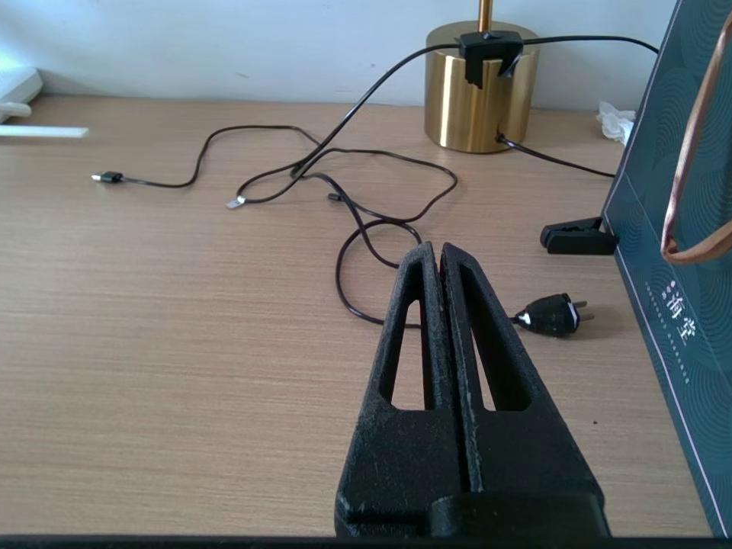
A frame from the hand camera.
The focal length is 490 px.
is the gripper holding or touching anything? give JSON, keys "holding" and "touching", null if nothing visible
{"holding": null, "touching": null}
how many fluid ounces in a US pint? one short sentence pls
A US pint is 16 US fluid ounces.
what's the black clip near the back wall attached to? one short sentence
It's clipped on the rim of the gold cylindrical base, with a black cable running through it.
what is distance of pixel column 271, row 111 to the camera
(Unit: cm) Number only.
63.8
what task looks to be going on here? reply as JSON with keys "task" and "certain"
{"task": "possibly handling or tidying the loose black cables on the desk", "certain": false}
